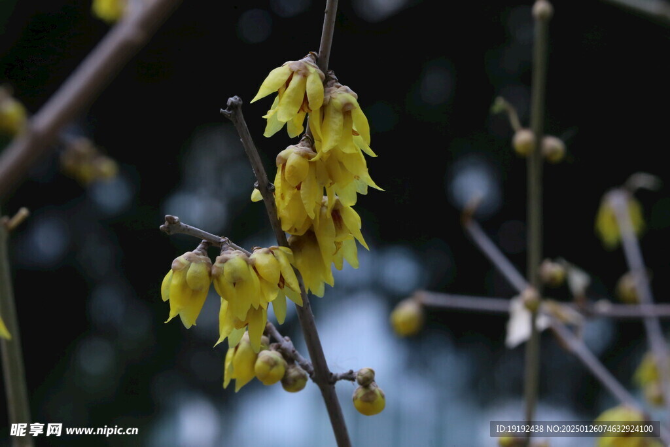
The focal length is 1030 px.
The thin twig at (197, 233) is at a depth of 273 mm.
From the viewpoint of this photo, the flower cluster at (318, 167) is 285 mm away.
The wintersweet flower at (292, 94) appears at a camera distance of 285 mm.
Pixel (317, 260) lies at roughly 288 mm from the camera.
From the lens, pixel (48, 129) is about 421 mm away.
